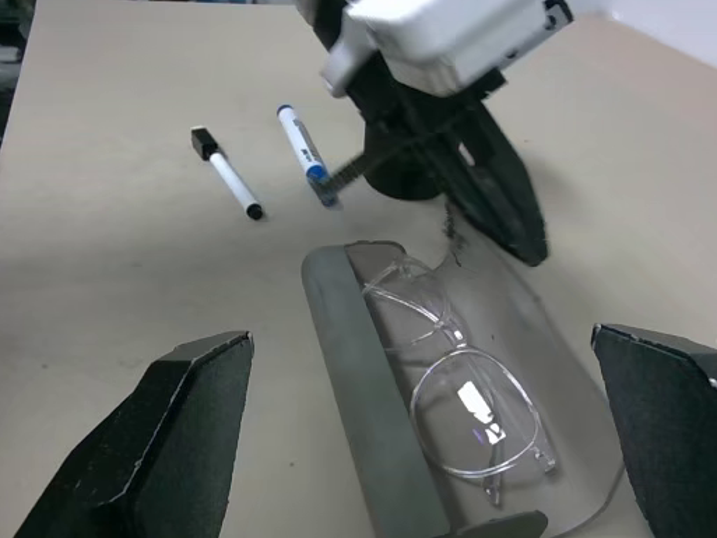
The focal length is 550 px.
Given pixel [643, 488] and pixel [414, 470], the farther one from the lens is pixel [414, 470].
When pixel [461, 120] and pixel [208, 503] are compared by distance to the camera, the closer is pixel [208, 503].
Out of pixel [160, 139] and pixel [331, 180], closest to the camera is pixel [331, 180].
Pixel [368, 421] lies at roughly 19.1 cm from the camera.
